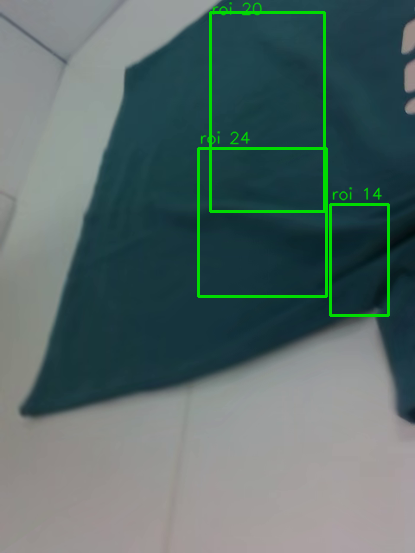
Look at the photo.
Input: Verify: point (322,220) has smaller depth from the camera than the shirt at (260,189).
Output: Yes.
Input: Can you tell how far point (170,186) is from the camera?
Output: 56.8 centimetres.
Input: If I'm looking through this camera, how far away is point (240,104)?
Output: 53.2 centimetres.
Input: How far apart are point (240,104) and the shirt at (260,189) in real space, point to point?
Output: 13.5 centimetres.
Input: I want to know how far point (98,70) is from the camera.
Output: 97.8 centimetres.
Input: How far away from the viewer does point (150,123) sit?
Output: 68.2 centimetres.
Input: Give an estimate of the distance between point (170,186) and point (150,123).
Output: 15.6 centimetres.
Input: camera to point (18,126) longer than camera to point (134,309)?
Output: Yes.
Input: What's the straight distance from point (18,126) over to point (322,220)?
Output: 86.7 centimetres.
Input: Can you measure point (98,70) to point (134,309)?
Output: 63.6 centimetres.
